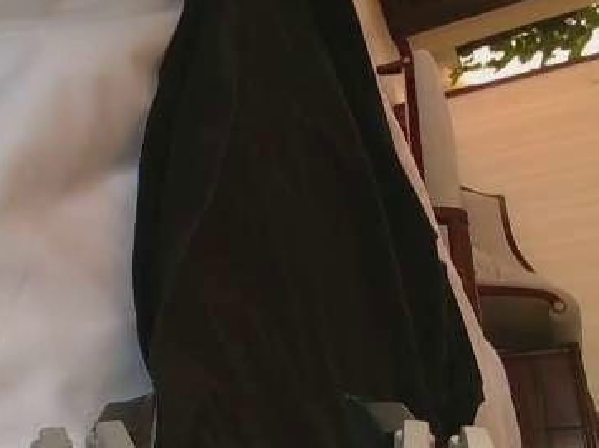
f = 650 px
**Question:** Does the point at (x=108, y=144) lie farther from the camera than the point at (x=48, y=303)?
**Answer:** Yes

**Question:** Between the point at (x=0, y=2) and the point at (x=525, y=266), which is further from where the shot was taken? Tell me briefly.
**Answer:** The farther one is the point at (x=525, y=266).

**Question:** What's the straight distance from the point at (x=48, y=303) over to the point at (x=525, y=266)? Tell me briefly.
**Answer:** It's about 3970 millimetres.

